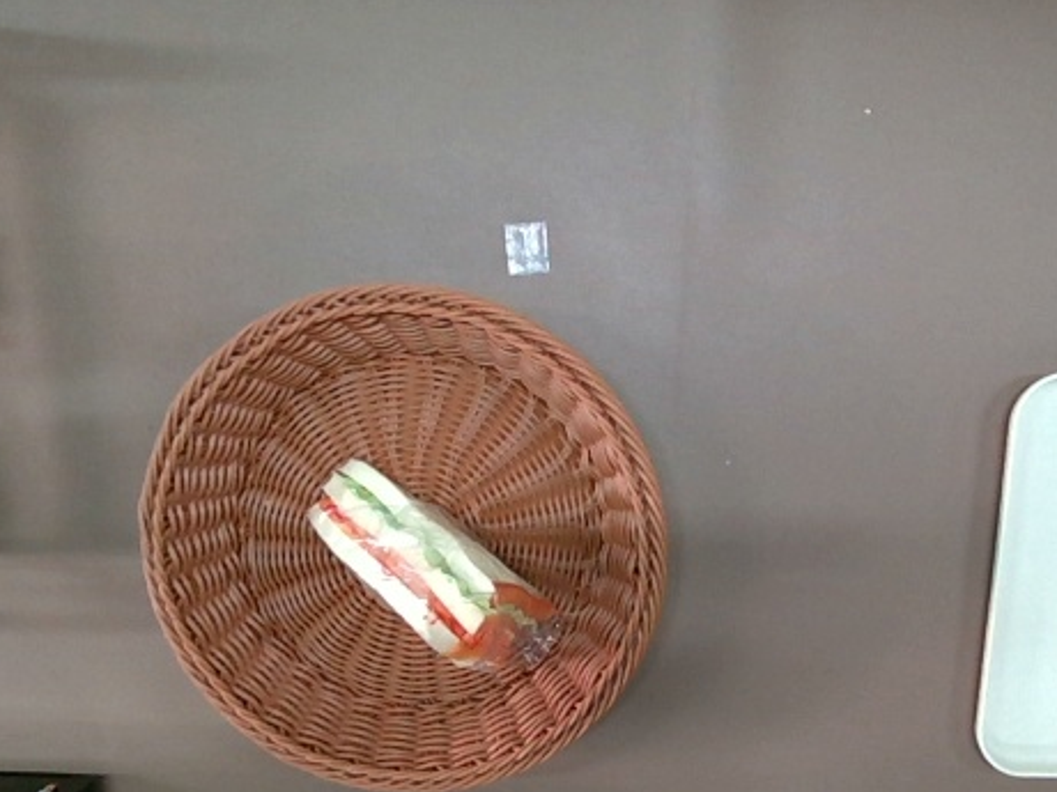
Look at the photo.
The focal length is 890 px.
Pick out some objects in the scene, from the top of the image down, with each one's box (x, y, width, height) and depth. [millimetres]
small silver sticker: [506, 220, 43, 55]; 530 mm
brown wicker basket: [140, 285, 526, 507]; 531 mm
wrapped sandwich: [308, 459, 250, 209]; 442 mm

